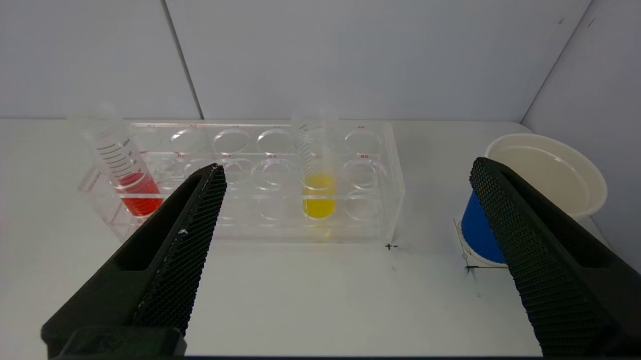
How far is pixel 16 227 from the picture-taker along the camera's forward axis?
30.1 centimetres

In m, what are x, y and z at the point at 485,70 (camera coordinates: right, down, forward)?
(0.181, -0.121, 0.357)

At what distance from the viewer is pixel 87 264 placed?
10.86 inches

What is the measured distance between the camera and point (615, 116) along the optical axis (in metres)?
0.282

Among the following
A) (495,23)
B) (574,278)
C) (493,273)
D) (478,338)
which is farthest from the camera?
(495,23)

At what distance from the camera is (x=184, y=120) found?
0.406m

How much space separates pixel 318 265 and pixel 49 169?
311mm

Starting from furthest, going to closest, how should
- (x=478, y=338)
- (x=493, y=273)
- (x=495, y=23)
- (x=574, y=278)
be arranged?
(x=495, y=23) → (x=493, y=273) → (x=478, y=338) → (x=574, y=278)

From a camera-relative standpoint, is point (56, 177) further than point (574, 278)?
Yes

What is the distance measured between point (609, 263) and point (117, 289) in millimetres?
113

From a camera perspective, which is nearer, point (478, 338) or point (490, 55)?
point (478, 338)

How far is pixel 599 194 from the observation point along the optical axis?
0.691 ft

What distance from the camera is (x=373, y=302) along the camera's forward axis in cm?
25.5

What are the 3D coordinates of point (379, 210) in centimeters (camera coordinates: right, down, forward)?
(5.3, 2.8, 29.4)

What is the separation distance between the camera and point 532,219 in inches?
3.49

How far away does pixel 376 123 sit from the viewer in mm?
403

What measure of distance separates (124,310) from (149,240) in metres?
0.025

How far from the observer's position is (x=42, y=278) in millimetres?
268

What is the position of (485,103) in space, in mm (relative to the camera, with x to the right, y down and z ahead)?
(197, -92, 389)

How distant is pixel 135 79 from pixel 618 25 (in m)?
0.470

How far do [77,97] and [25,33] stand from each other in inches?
2.94

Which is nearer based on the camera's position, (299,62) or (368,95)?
(299,62)

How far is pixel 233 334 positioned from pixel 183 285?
0.575 ft
